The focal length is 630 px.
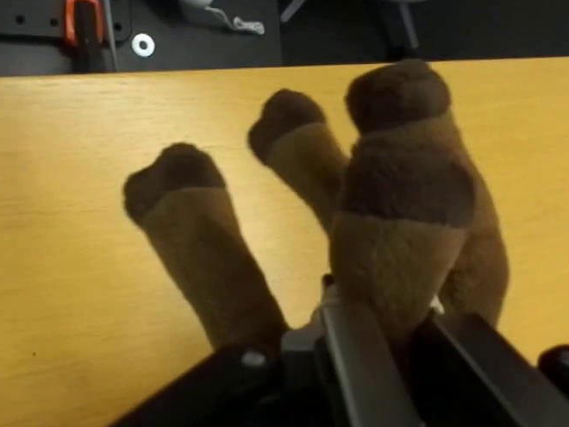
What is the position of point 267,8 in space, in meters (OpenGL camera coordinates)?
(-0.016, 0.192, -0.596)

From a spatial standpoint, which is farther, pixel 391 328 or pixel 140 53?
pixel 140 53

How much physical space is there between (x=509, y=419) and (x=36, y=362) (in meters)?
0.313

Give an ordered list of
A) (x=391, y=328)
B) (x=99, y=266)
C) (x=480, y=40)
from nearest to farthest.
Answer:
(x=391, y=328)
(x=99, y=266)
(x=480, y=40)

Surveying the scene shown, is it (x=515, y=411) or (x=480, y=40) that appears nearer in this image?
(x=515, y=411)

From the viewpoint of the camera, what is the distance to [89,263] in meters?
0.368

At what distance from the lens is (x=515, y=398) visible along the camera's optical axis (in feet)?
0.332

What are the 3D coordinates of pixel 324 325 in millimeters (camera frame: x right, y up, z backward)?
(7, -21, -118)

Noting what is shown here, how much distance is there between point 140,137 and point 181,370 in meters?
0.148

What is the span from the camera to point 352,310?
12.2cm

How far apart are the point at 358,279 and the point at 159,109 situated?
0.292 metres

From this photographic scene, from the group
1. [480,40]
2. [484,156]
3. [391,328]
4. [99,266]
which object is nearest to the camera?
[391,328]

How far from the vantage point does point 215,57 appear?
57.7cm

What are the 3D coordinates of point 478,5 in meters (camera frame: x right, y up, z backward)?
(0.409, 0.439, -1.373)

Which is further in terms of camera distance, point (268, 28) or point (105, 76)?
point (268, 28)

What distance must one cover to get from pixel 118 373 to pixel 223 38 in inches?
13.08

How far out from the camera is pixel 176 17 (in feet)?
1.828

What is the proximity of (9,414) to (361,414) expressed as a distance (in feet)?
1.026

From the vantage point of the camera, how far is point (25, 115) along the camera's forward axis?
356 millimetres

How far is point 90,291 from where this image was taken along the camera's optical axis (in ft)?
1.207

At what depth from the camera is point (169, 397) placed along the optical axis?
0.105 metres

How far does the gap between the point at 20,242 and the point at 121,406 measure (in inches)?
4.49

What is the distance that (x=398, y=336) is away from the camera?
127 millimetres
